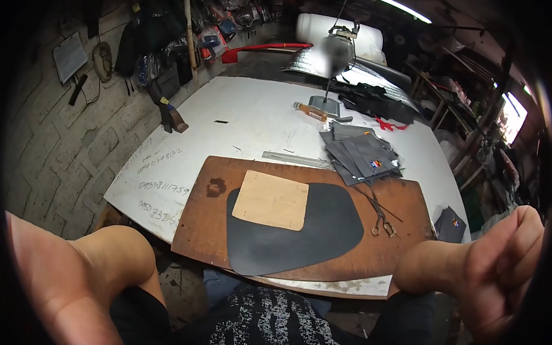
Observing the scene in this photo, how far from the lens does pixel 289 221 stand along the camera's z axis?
1.700ft

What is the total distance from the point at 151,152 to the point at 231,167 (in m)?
0.455

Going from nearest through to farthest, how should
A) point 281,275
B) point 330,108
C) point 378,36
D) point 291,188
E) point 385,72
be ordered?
point 281,275 → point 291,188 → point 330,108 → point 385,72 → point 378,36

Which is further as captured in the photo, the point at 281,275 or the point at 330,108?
the point at 330,108

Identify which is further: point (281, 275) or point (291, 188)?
point (291, 188)

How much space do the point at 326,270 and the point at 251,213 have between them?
10.96 inches

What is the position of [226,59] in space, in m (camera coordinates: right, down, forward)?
(-0.560, -1.278, 1.671)

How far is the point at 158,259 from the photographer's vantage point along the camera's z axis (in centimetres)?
96.3

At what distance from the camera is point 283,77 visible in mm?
1223

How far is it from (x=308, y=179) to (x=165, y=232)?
1.741 ft

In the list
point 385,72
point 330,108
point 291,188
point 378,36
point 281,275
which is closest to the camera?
point 281,275

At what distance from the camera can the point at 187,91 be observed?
1705 millimetres

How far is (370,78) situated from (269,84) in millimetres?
903

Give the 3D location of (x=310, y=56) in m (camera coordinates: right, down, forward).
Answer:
(0.301, -1.018, 1.316)

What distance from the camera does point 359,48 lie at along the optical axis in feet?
5.757

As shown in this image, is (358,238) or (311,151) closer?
(358,238)

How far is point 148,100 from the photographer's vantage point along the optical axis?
3.809 ft

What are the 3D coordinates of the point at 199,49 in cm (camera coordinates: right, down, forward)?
(-69.5, -111.8, 122.8)

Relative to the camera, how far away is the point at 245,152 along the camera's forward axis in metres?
0.724

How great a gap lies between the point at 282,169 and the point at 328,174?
0.554 ft

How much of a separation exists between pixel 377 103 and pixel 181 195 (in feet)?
3.756

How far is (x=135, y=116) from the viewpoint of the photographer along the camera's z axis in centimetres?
113.2

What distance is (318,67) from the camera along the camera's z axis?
1.270 m
